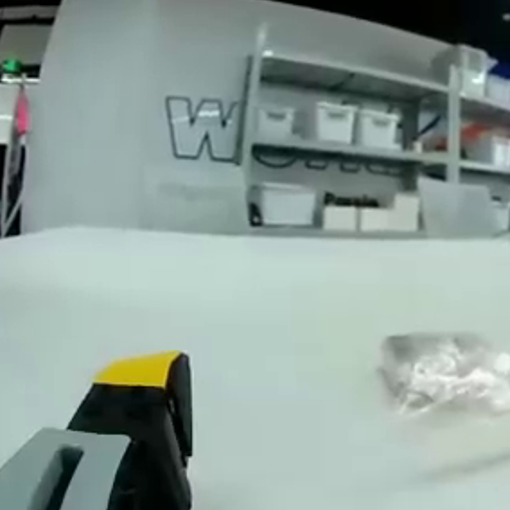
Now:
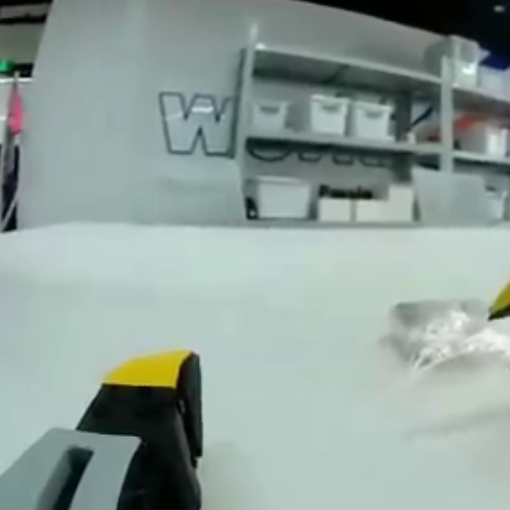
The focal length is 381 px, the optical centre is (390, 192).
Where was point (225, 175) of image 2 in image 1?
[230, 180]
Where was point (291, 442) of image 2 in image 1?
[275, 479]
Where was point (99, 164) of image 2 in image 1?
[105, 166]
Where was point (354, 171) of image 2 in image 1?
[360, 179]
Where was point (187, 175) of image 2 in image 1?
[192, 180]
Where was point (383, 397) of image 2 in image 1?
[371, 433]
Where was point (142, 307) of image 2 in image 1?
[137, 325]
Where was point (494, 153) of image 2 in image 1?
[501, 163]
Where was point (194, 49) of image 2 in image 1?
[202, 54]
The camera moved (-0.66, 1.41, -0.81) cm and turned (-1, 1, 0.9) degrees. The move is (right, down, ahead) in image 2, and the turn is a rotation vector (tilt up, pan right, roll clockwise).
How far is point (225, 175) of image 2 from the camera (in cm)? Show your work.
Same point in image 1: (230, 180)
Lens distortion: too large to triangulate
Depth ≈ 258.1 cm
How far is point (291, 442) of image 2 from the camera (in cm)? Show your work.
Same point in image 1: (275, 479)
Lens distortion: too large to triangulate
Depth ≈ 12.5 cm
